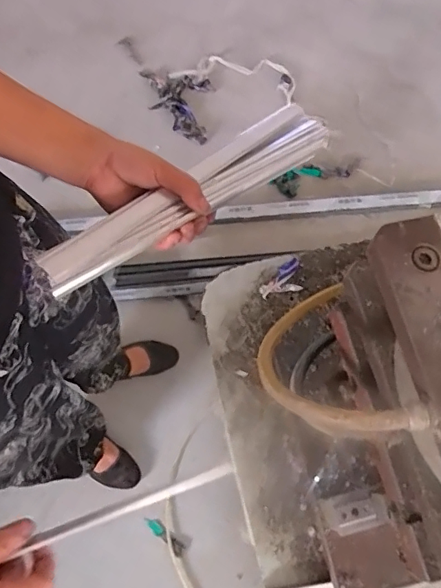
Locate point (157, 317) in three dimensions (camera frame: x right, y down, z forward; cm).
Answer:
(-18.5, 6.9, 146.8)

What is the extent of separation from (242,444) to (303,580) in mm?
134

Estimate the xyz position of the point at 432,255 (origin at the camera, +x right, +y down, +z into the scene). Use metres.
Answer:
(0.129, -0.024, 0.305)

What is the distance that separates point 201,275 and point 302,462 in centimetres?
94.7

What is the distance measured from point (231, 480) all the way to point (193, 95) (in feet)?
4.276

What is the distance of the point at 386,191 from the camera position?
1.591 m

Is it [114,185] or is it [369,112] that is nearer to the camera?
[114,185]

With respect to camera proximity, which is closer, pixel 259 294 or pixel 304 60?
pixel 259 294

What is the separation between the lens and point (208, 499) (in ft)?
4.204

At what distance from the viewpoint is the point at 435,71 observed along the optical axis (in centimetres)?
179.2

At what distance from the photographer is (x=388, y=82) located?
1.783 metres

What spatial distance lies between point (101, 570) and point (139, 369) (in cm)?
49.5

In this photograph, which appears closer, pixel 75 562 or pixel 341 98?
pixel 75 562

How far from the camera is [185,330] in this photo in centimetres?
145.4

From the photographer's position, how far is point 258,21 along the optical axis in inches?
77.75

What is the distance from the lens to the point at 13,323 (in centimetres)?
49.3

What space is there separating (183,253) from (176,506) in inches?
27.51

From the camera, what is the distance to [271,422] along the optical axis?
53.3 cm

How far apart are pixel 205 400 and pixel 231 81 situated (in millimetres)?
1125

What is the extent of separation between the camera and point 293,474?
510 mm

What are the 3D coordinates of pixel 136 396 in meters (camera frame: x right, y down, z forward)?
(-0.248, 0.303, 1.490)

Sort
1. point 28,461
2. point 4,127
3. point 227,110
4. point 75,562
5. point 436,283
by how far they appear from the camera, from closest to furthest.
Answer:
point 436,283 → point 4,127 → point 28,461 → point 75,562 → point 227,110

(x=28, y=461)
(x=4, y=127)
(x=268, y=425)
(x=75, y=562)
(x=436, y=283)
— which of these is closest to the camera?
(x=436, y=283)
